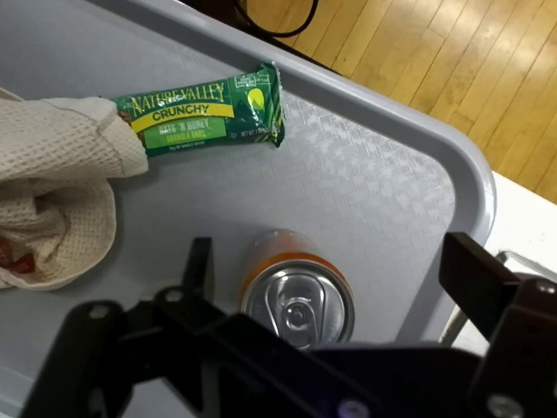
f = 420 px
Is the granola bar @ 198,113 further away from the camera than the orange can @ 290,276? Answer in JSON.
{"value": true}
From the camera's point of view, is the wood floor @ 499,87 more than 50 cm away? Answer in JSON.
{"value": true}
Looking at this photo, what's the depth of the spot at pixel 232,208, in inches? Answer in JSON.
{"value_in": 11.7}
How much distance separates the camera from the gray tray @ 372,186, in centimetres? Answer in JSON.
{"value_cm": 30.1}
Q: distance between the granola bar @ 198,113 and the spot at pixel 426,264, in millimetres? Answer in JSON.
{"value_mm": 189}
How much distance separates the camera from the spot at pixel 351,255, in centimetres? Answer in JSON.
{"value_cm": 30.4}
